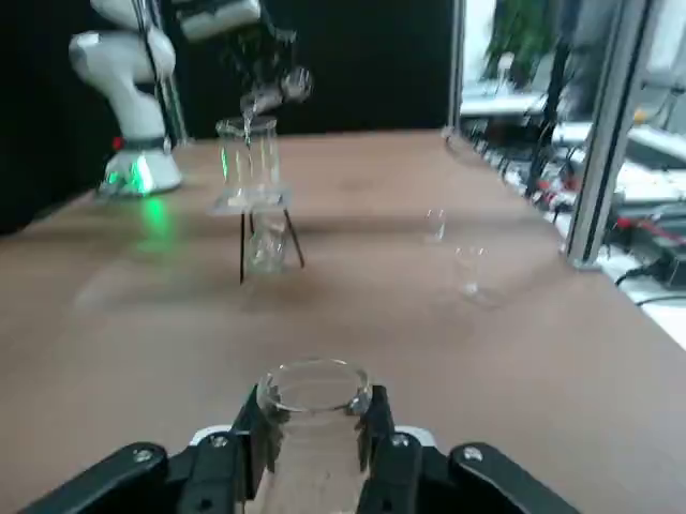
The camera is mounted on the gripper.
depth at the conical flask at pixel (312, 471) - 5.1 inches
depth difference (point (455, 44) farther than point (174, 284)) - 34.5 inches
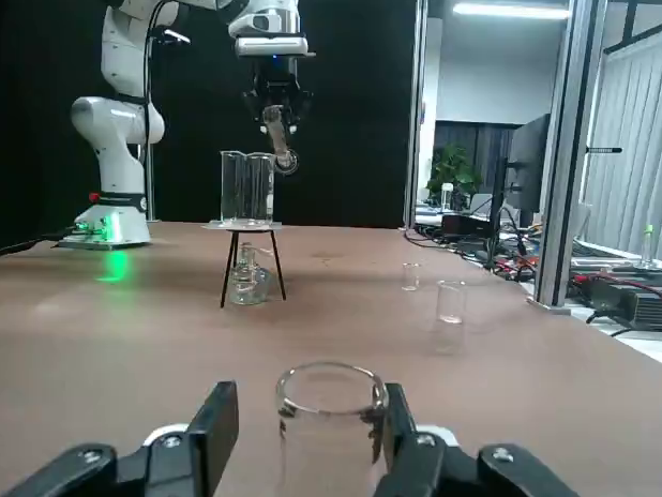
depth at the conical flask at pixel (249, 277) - 27.1 inches
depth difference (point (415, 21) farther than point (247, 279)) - 40.0 inches
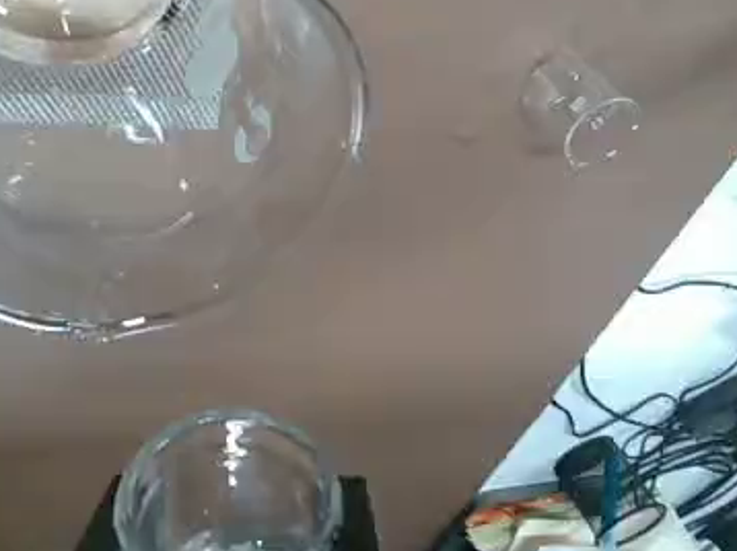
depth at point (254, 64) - 9.2 inches
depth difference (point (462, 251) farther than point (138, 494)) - 19.0 inches
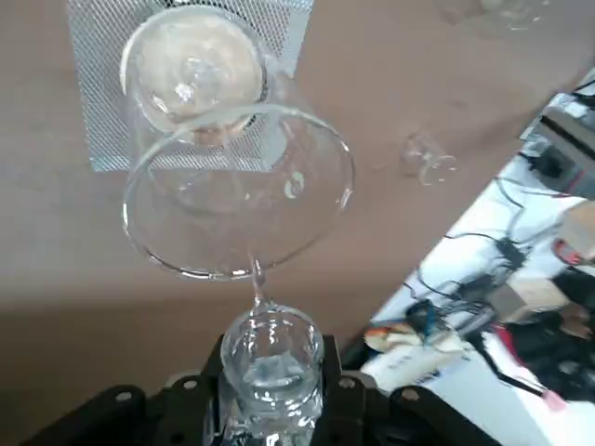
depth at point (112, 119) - 8.5 inches
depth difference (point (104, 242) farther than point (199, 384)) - 13.8 inches
